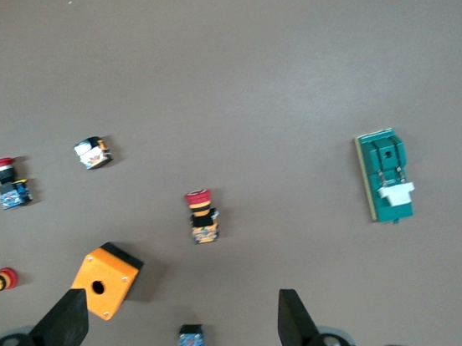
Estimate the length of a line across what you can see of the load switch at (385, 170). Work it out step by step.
True size ≈ 12.3 cm
Endpoints: (377, 131), (397, 221)
Size in pixels = √((397 − 377)² + (221 − 131)²) = 92 px
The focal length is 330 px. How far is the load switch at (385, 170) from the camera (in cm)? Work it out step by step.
Depth = focal length × true size / size in pixels = 330 × 12.3 / 92 = 44.1 cm
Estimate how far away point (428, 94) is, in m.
0.427
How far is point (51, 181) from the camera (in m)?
0.524
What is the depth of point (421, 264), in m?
0.457
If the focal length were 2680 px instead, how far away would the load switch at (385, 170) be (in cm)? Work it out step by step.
Depth = focal length × true size / size in pixels = 2680 × 12.3 / 92 = 358.3 cm
